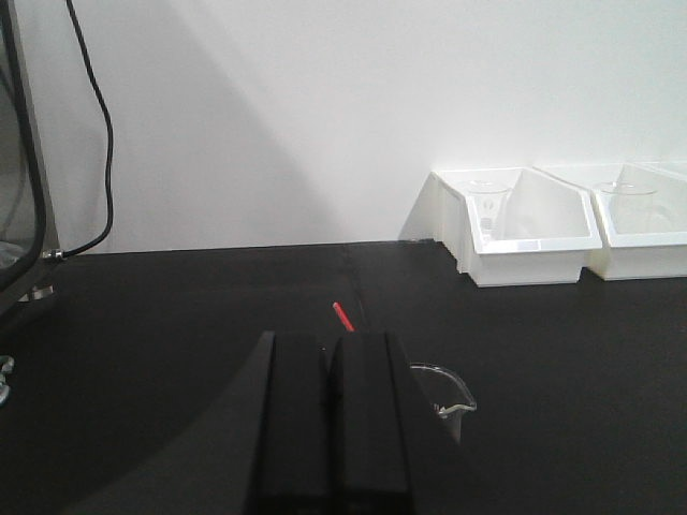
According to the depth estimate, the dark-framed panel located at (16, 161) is 63 centimeters from the camera.
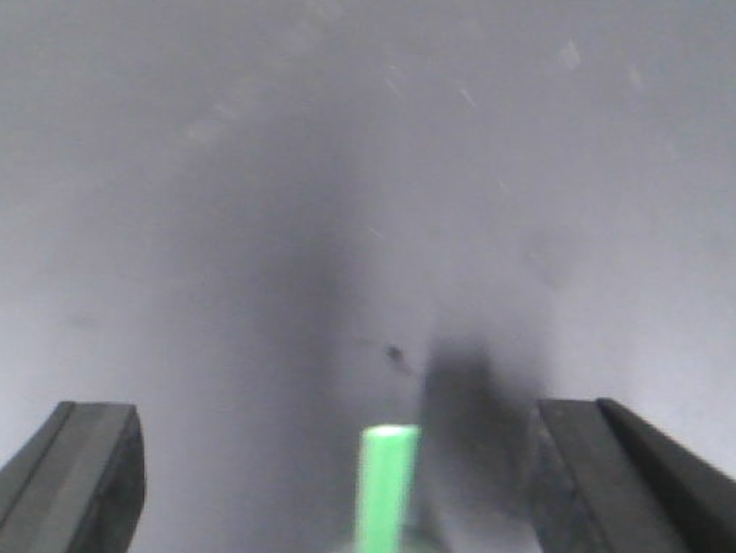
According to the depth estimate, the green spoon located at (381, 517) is 18 centimeters from the camera.
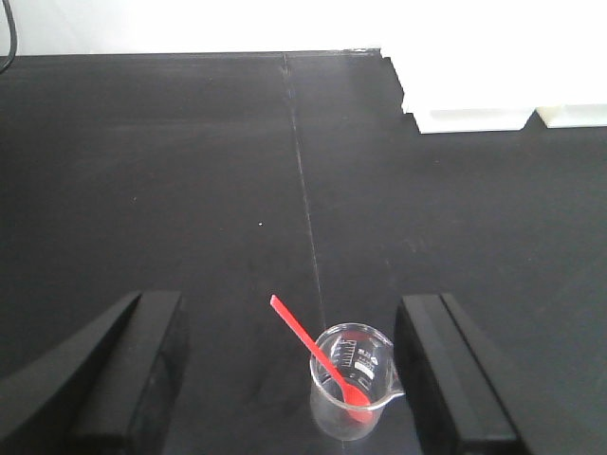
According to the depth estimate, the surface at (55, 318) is 40 centimeters from the camera.
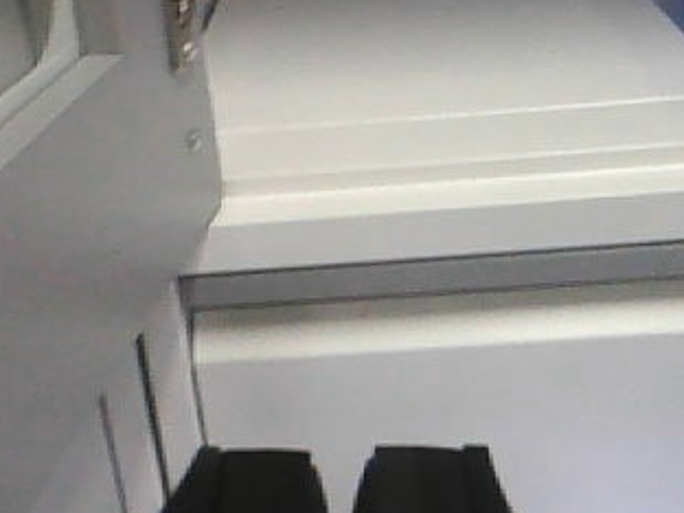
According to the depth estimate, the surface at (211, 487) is 11 centimeters from the camera.
